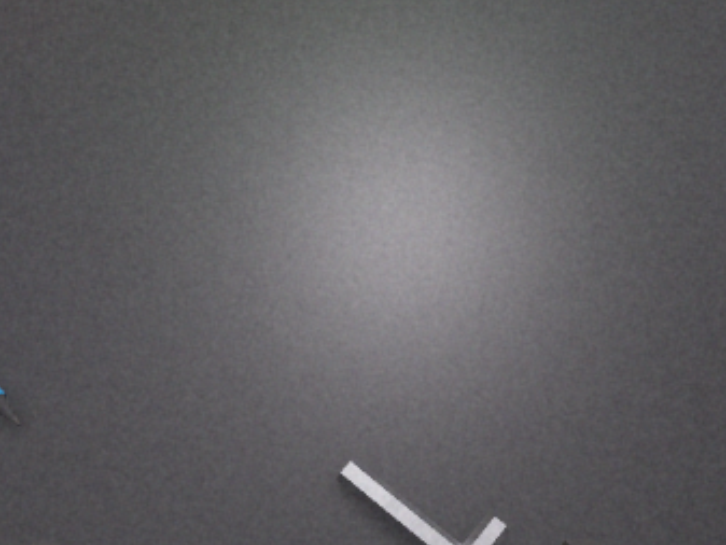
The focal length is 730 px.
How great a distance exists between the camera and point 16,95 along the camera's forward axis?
0.983ft

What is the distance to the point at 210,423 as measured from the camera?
0.237 meters

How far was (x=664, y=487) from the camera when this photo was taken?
0.226 meters

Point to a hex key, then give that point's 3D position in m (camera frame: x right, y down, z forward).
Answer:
(423,526), at (0.020, 0.077, 0.215)

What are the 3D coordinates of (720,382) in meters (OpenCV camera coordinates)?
(0.129, 0.038, 0.240)

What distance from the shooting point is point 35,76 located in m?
0.304

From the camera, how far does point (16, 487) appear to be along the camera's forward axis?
22.7cm

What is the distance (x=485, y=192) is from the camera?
10.73 inches

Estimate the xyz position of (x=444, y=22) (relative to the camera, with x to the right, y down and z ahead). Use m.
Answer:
(0.038, -0.109, 0.309)

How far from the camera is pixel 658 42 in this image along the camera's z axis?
30.4 centimetres

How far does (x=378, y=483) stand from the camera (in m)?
0.221
